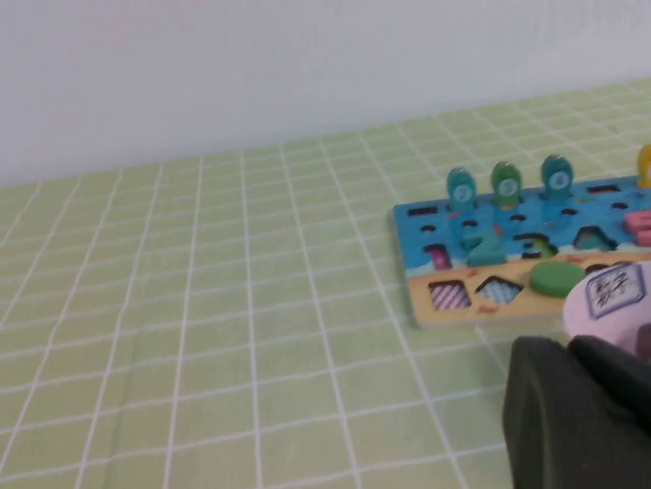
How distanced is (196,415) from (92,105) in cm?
48.7

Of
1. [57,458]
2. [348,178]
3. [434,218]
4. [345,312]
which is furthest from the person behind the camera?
[348,178]

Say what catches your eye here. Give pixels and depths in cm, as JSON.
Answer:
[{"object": "bowl", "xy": [610, 296], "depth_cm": 34.4}]

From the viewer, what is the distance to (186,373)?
39.0 centimetres

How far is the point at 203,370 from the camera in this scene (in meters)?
0.391

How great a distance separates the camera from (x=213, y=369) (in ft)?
1.282

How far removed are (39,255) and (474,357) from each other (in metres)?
0.412

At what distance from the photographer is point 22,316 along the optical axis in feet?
1.579

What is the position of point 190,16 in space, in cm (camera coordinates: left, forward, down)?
(14.9, 68.3, -25.8)

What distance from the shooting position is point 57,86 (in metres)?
0.702

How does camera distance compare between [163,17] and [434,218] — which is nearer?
[434,218]

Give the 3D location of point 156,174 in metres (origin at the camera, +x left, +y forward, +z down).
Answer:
(0.198, 0.720, -0.090)

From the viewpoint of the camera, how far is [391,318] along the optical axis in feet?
1.343

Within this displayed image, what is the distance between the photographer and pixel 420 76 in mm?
749

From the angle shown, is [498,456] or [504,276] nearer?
[498,456]

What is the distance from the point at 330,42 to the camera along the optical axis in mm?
714

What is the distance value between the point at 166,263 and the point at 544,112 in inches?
18.27

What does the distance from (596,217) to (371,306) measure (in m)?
0.193
